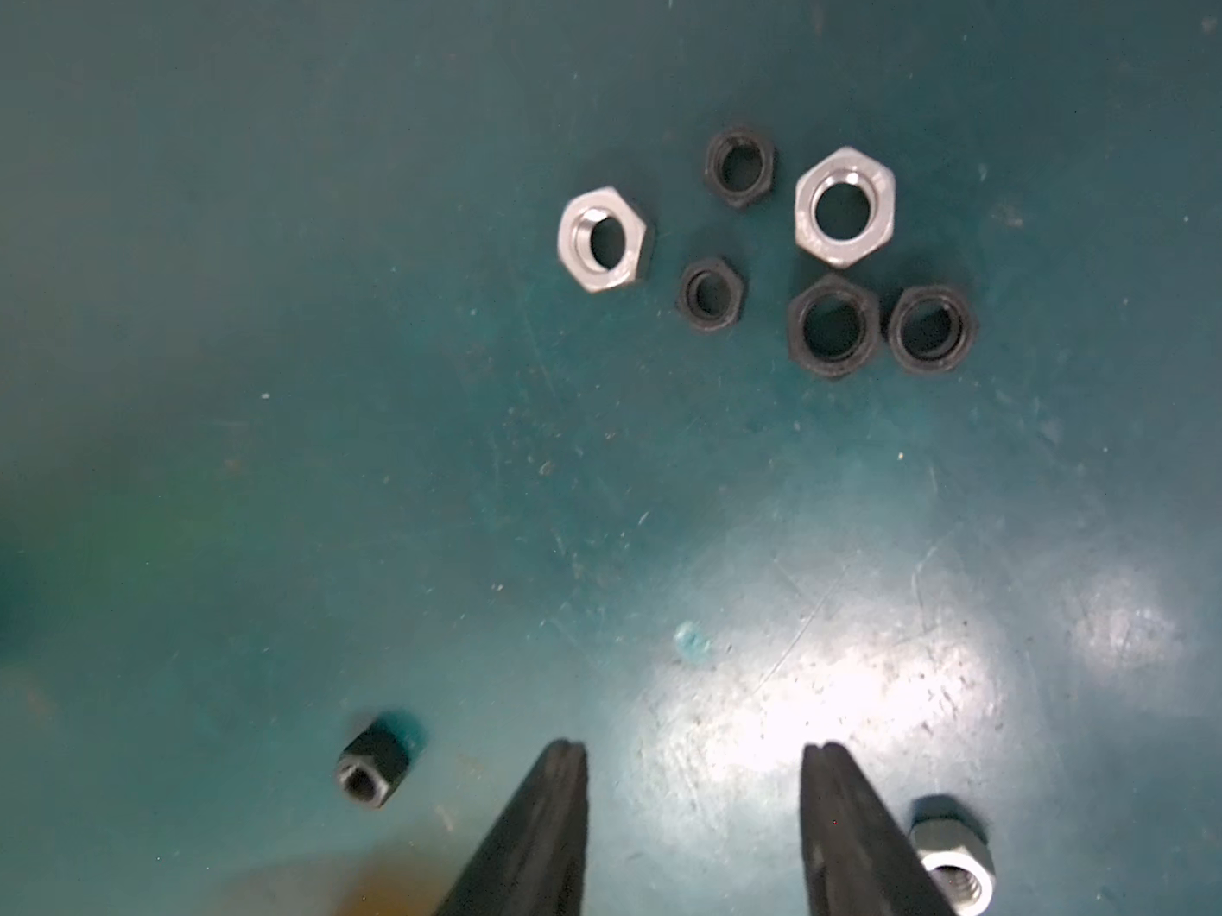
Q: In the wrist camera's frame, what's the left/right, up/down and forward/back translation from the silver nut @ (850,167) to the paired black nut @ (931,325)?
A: right: 2.5 centimeters; down: 3.3 centimeters; forward: 1.2 centimeters
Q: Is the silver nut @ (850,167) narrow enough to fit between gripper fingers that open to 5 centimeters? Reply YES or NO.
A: YES
